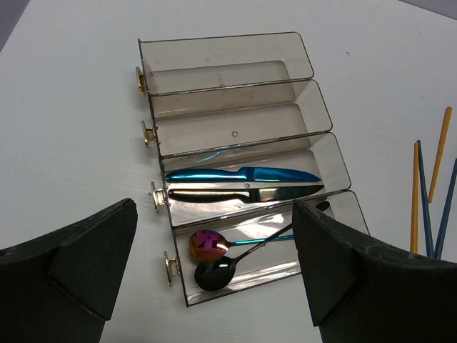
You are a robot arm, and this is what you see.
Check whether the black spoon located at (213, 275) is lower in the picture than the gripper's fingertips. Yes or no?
Yes.

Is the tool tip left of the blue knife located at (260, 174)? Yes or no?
Yes.

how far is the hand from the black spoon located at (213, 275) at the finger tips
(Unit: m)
0.197 m.

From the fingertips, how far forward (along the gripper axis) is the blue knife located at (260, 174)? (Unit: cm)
16.5 cm.

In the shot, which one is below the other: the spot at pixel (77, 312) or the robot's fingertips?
The spot at pixel (77, 312).

